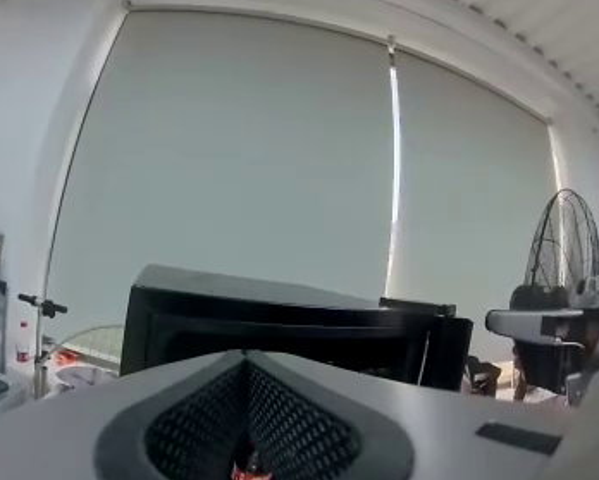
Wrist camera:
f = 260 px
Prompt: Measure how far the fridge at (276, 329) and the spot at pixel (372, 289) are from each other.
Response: Around 121 centimeters

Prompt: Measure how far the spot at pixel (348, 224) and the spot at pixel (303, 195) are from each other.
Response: Around 28 centimeters

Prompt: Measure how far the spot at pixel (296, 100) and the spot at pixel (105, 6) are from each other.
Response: Around 134 centimeters

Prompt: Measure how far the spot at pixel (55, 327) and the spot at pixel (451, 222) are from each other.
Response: Around 233 centimeters

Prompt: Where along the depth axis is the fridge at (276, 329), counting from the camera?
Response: Around 24 centimeters

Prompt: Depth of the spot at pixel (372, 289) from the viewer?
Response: Around 137 centimeters

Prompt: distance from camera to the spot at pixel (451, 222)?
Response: Around 152 centimeters

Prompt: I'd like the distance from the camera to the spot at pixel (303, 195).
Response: Around 131 centimeters

